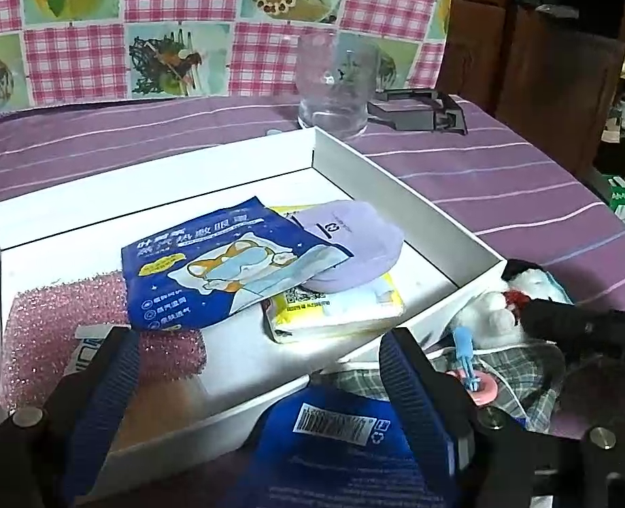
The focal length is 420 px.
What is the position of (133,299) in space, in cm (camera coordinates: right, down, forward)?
(-8.2, 2.2, 18.1)

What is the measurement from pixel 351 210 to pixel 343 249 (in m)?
0.052

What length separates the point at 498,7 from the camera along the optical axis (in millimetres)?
496

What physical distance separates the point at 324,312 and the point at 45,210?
0.638 feet

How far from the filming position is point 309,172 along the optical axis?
1.128 ft

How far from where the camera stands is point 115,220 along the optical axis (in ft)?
0.883

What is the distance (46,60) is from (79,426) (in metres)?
0.465

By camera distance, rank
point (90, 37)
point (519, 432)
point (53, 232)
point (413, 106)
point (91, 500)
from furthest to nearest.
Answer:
point (413, 106)
point (90, 37)
point (53, 232)
point (91, 500)
point (519, 432)

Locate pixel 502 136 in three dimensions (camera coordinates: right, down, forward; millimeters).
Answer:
(234, -136, 452)

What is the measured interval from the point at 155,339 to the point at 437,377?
12.9 cm

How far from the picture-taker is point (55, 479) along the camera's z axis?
0.191 ft

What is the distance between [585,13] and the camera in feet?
1.596

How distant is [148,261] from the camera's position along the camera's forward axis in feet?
0.696

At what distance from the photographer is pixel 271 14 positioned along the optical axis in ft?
1.335

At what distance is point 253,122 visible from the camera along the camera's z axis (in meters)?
0.416

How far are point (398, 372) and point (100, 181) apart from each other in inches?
9.19

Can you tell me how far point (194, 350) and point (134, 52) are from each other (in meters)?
0.375

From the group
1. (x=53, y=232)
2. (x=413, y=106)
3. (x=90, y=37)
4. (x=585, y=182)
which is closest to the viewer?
(x=53, y=232)

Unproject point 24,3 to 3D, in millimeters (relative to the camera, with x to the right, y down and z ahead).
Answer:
(-301, -268, 305)

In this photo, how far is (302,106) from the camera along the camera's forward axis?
1.285 ft

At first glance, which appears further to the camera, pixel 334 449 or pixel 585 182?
pixel 585 182

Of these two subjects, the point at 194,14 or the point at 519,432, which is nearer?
the point at 519,432
